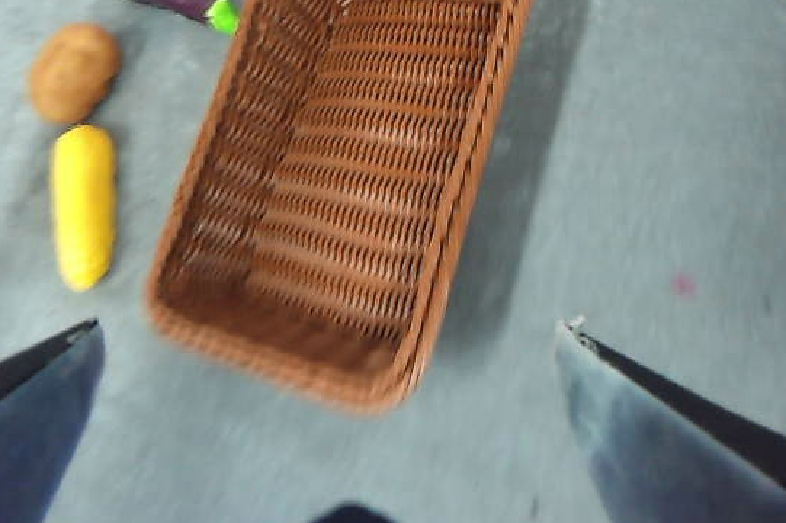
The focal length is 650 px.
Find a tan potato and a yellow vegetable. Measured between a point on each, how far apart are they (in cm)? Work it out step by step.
Tan potato: pixel (73, 71), depth ~ 52.9 cm
Yellow vegetable: pixel (82, 156), depth ~ 50.5 cm
Offset in the image plane ~ 7.2 cm
Depth offset = 52.9 - 50.5 = 2.4 cm
Total distance = sqrt(offset in the image plane**2 + depth offset**2) = sqrt(7.2**2 + 2.4**2) = 7.6 cm
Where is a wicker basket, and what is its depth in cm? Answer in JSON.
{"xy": [308, 256], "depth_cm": 42.1}
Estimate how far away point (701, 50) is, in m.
0.359
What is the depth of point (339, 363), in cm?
33.8
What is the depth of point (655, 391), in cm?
10.3
